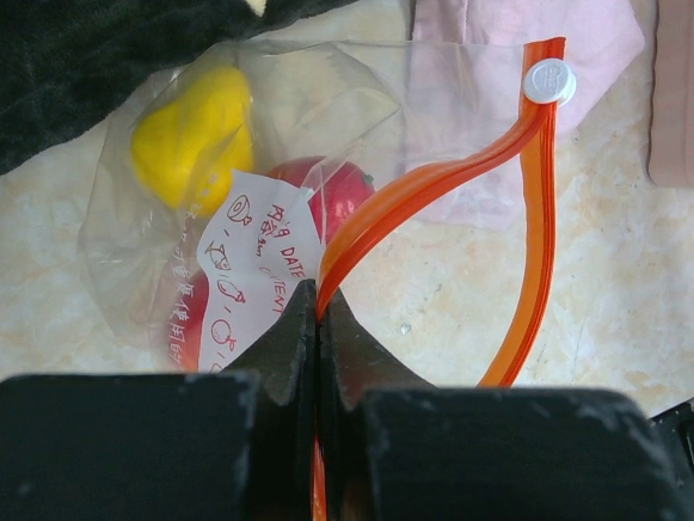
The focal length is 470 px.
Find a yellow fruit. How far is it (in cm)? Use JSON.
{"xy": [188, 145], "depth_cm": 28.8}
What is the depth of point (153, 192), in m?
0.302
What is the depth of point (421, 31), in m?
0.353
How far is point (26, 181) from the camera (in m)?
0.298
